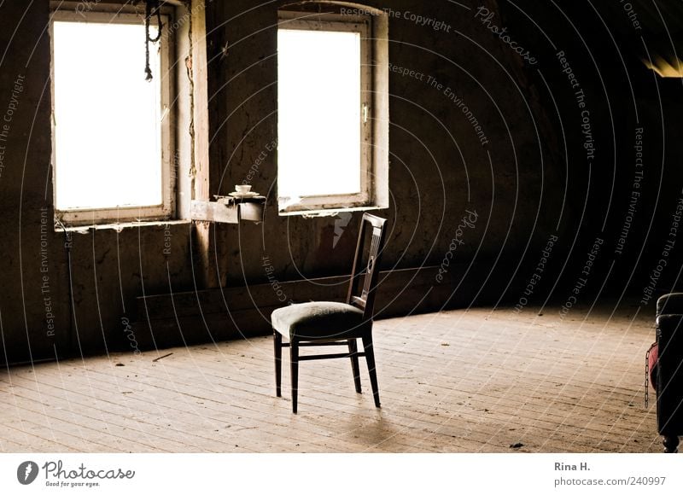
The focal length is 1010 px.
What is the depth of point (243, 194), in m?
5.758
